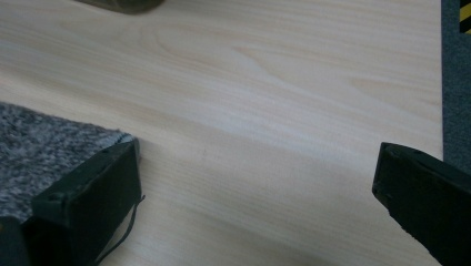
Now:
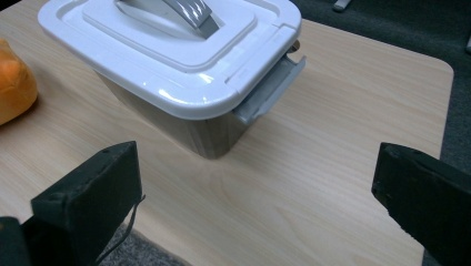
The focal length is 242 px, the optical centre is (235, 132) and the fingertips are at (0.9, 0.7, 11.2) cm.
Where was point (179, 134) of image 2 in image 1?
out of view
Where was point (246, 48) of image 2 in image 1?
out of view
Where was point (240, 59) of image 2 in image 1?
out of view
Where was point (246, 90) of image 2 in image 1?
out of view
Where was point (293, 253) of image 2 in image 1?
[267, 91]
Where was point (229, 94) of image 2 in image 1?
out of view
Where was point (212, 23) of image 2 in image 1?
out of view
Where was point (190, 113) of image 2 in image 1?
out of view
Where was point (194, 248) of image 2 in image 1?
[124, 113]
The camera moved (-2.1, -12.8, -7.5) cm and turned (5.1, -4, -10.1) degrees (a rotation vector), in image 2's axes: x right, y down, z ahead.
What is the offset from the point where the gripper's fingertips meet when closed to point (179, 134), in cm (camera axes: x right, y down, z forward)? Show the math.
Match in image 1: out of view, so can't triangulate
Depth by eye ≈ 27.9 cm
Right of the camera = (x - centre x) × depth / focal length = (179 - 235) × 27.9 / 242 = -6.5 cm
Down from the camera = (y - centre y) × depth / focal length = (134 - 132) × 27.9 / 242 = 0.2 cm
From the fingertips = (right, down, depth) - fingertips = (-6.5, 0.2, 27.9) - (0.9, 0.7, 11.2) = (-7.4, -0.5, 16.7) cm
Would the fingertips close on that exact spot? no
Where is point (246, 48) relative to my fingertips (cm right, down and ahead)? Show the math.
Match in image 1: out of view, so can't triangulate
Depth by eye ≈ 21.3 cm
Right of the camera = (x - centre x) × depth / focal length = (246 - 235) × 21.3 / 242 = 1.0 cm
Down from the camera = (y - centre y) × depth / focal length = (48 - 132) × 21.3 / 242 = -7.4 cm
From the fingertips = (right, down, depth) - fingertips = (1.0, -7.4, 21.3) - (0.9, 0.7, 11.2) = (0.1, -8.1, 10.1) cm
Would the fingertips close on that exact spot? no
